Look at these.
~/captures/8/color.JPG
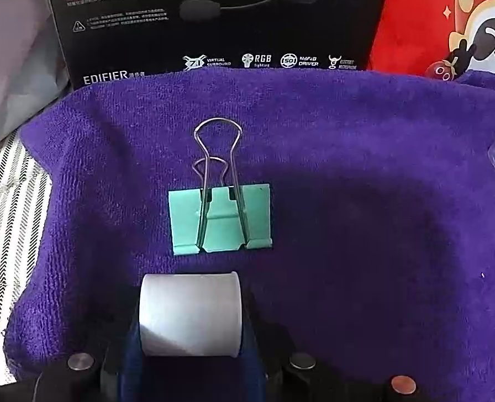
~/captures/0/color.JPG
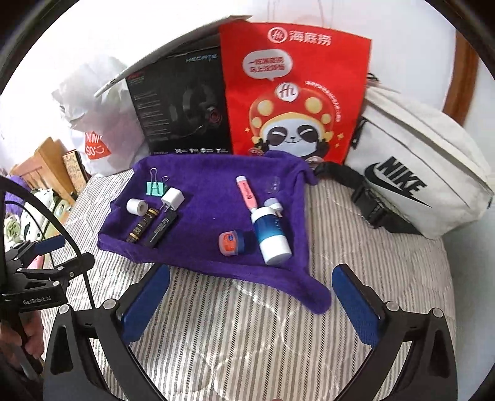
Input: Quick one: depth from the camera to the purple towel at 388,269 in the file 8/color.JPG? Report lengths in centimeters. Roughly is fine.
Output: Close to 14 centimeters.
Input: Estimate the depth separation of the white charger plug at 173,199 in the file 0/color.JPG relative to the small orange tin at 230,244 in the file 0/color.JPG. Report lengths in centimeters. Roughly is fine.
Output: It's 5 centimeters farther away.
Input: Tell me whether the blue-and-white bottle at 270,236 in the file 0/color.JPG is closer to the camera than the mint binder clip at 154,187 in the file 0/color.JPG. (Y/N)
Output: Y
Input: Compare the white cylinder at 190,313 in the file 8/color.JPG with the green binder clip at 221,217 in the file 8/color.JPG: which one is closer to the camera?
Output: The nearer one is the white cylinder.
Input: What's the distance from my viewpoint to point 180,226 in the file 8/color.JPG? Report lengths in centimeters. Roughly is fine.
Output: About 13 centimeters.
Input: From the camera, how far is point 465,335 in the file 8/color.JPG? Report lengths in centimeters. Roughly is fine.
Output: Somewhere near 13 centimeters.
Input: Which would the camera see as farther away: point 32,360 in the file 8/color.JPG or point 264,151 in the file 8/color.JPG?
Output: point 264,151 in the file 8/color.JPG
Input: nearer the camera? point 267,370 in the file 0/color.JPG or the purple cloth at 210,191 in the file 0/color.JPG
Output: Point 267,370 in the file 0/color.JPG.
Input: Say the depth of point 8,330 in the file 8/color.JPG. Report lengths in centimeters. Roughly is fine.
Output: Estimated at 8 centimeters.
